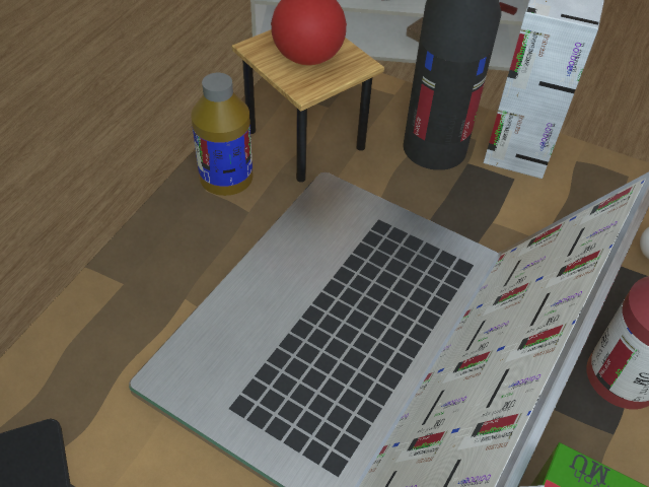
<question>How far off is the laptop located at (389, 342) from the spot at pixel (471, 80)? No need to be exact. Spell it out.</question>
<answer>Two hundred eighty-four millimetres.</answer>
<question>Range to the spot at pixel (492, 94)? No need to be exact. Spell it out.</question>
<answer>Two thousand two hundred fifty-eight millimetres.</answer>
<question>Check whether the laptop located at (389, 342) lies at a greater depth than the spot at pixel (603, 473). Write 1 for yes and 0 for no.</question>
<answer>1</answer>
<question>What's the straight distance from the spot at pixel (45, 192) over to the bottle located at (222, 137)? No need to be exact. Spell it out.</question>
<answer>One thousand three hundred fifty millimetres.</answer>
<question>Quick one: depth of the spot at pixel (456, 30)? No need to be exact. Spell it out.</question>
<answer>Seven hundred two millimetres.</answer>
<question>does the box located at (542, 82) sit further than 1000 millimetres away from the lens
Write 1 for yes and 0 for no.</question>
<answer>0</answer>
